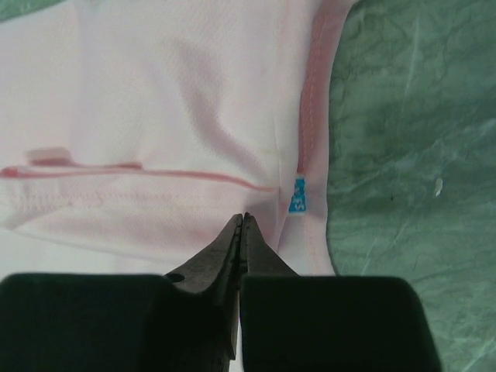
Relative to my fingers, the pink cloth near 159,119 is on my left.
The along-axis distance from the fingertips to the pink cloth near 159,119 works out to 0.025m.
